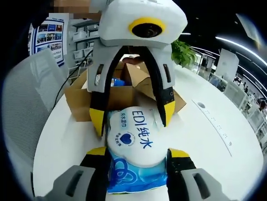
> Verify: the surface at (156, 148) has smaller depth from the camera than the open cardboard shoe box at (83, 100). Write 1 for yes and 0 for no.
1
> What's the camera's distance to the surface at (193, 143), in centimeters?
17.5
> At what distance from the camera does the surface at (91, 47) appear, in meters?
1.635
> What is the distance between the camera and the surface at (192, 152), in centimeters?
15.7
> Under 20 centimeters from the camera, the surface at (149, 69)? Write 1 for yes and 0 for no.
1
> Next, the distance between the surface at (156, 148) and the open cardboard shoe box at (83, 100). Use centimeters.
16.5
